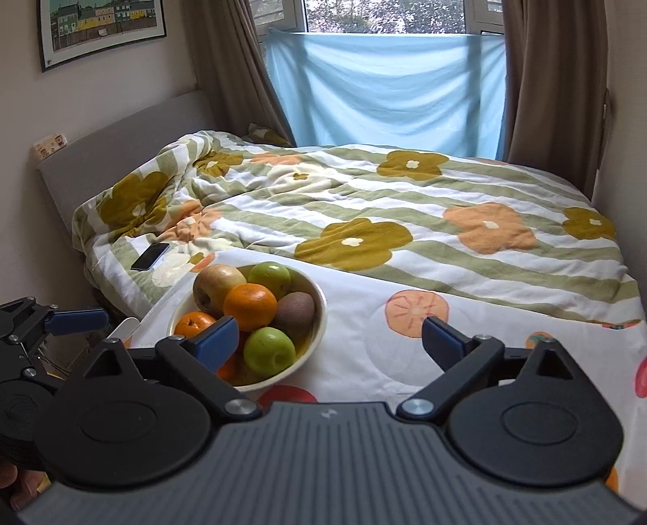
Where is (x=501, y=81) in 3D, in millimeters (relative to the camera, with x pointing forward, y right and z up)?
(1126, 849, 827)

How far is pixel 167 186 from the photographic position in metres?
1.002

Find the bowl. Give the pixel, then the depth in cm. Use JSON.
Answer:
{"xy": [320, 319], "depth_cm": 33.0}

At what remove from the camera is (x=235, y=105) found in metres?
1.642

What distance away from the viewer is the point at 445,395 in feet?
0.203

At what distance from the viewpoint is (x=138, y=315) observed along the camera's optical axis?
0.702m

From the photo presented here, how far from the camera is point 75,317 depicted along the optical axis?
0.157m

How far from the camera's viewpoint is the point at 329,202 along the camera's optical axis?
1011mm

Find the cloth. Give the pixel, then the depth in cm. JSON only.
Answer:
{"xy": [364, 323], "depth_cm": 35.8}

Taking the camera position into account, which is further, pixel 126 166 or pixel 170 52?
pixel 170 52

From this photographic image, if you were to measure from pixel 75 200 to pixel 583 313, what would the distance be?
5.497 ft

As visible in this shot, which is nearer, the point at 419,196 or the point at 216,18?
the point at 419,196

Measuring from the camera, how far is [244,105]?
1.657 meters

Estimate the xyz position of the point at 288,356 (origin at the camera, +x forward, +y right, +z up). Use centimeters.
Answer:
(28.6, -3.9, -10.6)

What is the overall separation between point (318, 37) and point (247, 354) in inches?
63.82

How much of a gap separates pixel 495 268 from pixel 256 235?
672 mm

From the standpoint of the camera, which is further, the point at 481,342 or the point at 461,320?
the point at 461,320

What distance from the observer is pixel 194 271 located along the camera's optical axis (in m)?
0.464

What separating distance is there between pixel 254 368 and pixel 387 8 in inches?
64.15
